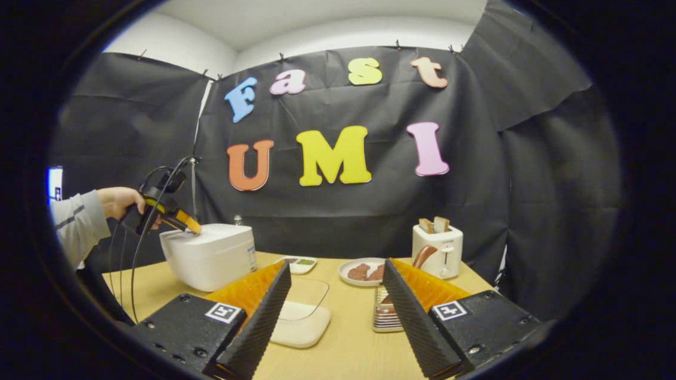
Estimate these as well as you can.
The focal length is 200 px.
distance from camera to the wooden spoon at (423,256)? (in mm) A rough figure will do. Number only. 352
In this picture, how far from the camera is the rice container at (303,321)? (in mm) A rough figure will do. Number only. 299
distance camera the point at (391,180)
(in mm) A rough figure will do. Number only. 854
Distance of the chopstick holder at (384,319) from the lens? (in mm) A rough figure will do. Number only. 269
Range to the point at (204,261)? (in mm) A rough figure will do. Number only. 353
